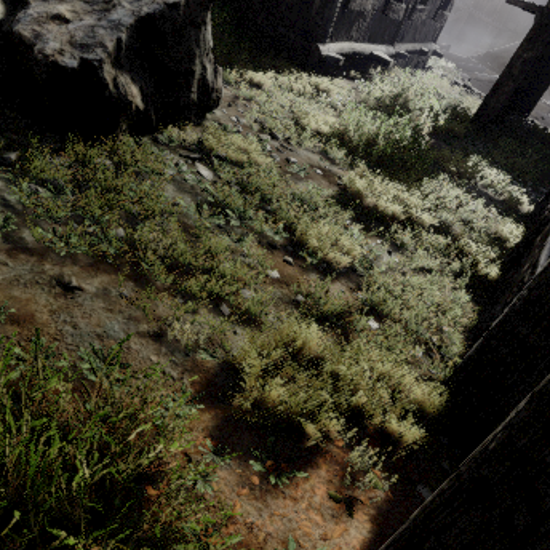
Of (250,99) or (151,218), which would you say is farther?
(250,99)

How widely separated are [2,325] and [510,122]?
1485 cm

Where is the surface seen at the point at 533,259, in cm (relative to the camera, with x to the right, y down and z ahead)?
(205, -9, 419)

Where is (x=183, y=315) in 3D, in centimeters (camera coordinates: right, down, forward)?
(-60, 28, 330)

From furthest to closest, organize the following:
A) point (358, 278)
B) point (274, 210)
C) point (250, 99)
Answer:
point (250, 99)
point (274, 210)
point (358, 278)

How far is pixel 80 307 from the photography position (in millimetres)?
3034

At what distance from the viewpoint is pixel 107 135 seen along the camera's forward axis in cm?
492

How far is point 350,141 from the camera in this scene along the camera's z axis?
294 inches

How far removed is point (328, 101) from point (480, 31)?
4981 centimetres

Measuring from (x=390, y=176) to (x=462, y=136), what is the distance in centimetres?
490

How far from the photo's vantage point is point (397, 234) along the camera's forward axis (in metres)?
5.57

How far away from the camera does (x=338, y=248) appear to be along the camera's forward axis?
479 cm

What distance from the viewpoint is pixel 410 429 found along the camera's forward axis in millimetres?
3195

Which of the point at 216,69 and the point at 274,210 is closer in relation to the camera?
the point at 274,210

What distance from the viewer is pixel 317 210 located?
5191mm

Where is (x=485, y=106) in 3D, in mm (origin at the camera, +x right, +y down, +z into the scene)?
(4634, -3612, 12085)

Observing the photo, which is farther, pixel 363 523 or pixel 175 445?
pixel 363 523

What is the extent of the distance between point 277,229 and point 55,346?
2.43 m

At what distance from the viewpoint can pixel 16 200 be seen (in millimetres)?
3694

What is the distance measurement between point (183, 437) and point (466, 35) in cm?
5654

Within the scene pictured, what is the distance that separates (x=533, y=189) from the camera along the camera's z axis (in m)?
9.47

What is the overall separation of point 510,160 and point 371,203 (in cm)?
542

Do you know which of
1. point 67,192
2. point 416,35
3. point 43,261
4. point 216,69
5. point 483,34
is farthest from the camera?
point 483,34
